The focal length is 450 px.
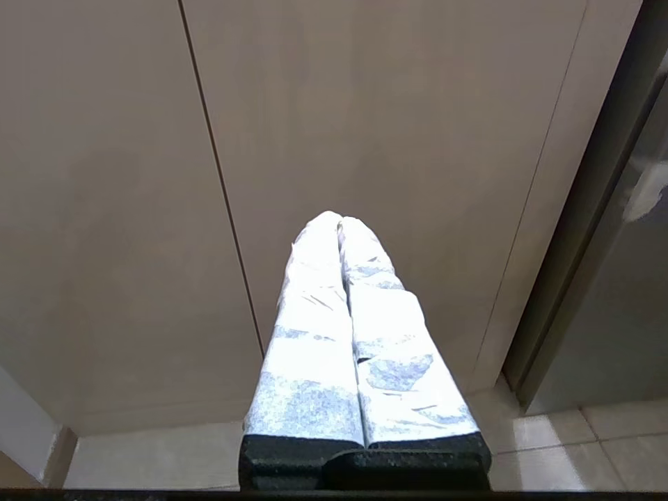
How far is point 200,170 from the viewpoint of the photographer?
61.3 cm

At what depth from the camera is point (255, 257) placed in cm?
73.2

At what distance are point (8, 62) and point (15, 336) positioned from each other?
0.528 m

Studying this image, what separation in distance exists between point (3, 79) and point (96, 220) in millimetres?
215

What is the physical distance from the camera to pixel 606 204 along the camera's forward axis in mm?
707

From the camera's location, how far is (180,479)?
3.164 ft

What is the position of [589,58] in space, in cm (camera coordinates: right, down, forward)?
(31.7, -24.0, 59.2)

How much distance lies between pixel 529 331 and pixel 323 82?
68.0cm

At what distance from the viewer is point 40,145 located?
0.556 metres

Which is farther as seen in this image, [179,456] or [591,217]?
[179,456]

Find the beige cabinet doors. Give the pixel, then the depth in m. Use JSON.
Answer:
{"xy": [374, 140], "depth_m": 0.620}

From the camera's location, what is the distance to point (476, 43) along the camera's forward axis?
1.818 feet

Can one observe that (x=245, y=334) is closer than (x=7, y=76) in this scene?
No

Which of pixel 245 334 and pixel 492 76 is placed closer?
pixel 492 76

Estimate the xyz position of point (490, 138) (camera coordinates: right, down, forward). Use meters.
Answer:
(0.214, -0.156, 0.645)

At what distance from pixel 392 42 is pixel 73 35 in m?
0.361

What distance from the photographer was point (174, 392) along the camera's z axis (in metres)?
0.962

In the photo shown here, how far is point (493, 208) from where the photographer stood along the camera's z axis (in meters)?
0.731
